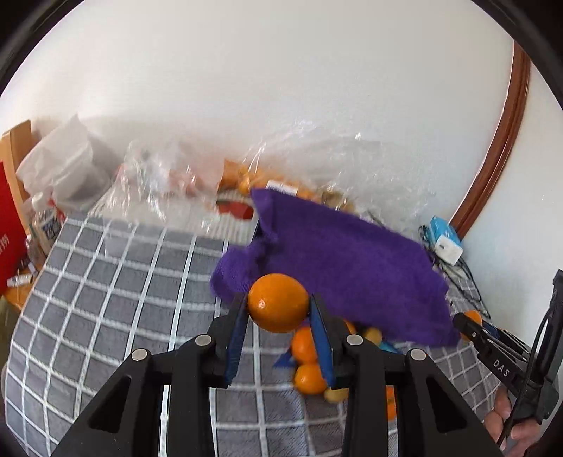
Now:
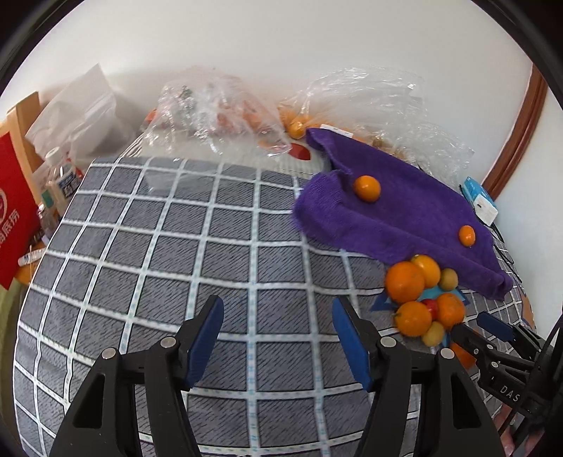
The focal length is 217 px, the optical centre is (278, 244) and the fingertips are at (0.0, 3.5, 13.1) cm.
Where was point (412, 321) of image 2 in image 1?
[309, 379]
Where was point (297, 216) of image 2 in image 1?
[213, 284]
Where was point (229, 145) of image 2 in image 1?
[174, 210]
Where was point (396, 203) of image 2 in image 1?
[333, 259]
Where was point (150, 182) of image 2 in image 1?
[108, 245]
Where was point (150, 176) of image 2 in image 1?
[108, 239]
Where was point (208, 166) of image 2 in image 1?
[153, 232]
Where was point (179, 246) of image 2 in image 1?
[124, 303]
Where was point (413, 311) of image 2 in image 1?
[310, 372]
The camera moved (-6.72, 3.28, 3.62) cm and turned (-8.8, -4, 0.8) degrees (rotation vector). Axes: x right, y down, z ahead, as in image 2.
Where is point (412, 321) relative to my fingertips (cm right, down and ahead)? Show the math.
In image 1: (309, 379)
Lens distortion: too large to triangulate
Estimated depth ≈ 14.0 cm
Right of the camera ≈ 10.6 cm
Down from the camera ≈ 6.1 cm
From the fingertips = (right, down, depth) − fingertips = (10.6, 6.1, 14.0) − (0.0, 3.5, 13.1) = (10.6, 2.6, 0.9) cm
Between the fingers? no
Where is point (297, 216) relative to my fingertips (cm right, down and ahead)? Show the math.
In image 1: (213, 284)
Lens distortion: small
Without the rotation = (213, 284) rotated by (8.8, 4, -0.8) degrees = (230, 251)
Shift in x = 230 − 297 = -67 px
Pixels from centre = 230 − 278 = -48 px
Depth = (focal length × move right − pixels from centre × move ahead) ÷ shift = (217 × (-6.72) − (-48) × 3.62) ÷ (-67) = (-1458.24 − (-173.76)) ÷ (-67) = -1284.48 ÷ (-67) = 19.2 cm
Right of the camera = (x − centre x) × depth ÷ focal length = (297 − 278) × 19.2 ÷ 217 = 1.7 cm
Down from the camera = (y − centre y) × depth ÷ focal length = (216 − 244) × 19.2 ÷ 217 = -2.5 cm
From the fingertips = (right, down, depth) − fingertips = (1.7, -2.5, 19.2) − (0.0, 3.5, 13.1) = (1.7, -6.0, 6.1) cm
Between the fingers? no
